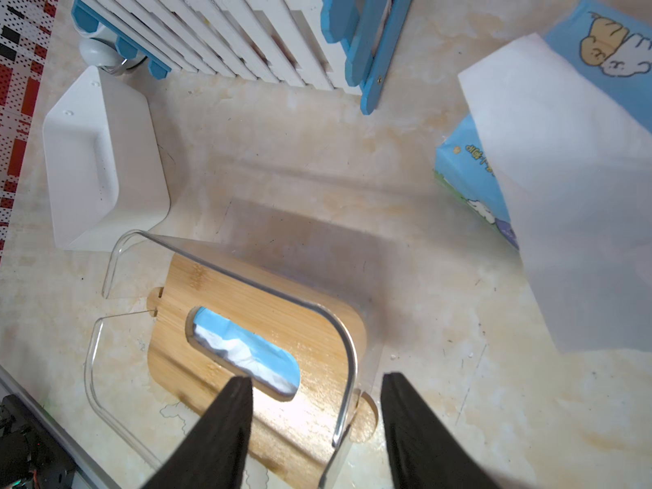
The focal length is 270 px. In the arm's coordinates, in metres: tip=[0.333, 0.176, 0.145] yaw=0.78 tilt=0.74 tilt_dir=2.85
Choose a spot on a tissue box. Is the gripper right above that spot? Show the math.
Tissue box: pixel (635, 62)
Going straight down, the gripper lands at: (353, 363)
Error right in the picture ~ 0.133 m
Error up in the picture ~ 0.134 m
Picture right, in the arm's axes = (cos(yaw), sin(yaw)) = (cos(0.78), sin(0.78)) = (0.711, 0.703)
Picture up, in the arm's axes = (-sin(yaw), cos(yaw)) = (-0.703, 0.711)
Move = error right * picture right + error up * picture up = 0.133 * (0.711, 0.703) + 0.134 * (-0.703, 0.711) = (0.000, 0.189) m
Goal = tip + move = (0.333, 0.176) + (0.000, 0.189) = (0.333, 0.365) m
Distance to move = sqrt(0.000**2 + 0.189**2) = 0.189 m
Lined up (within 0.02 m)? 0.189 >= 0.02, so no
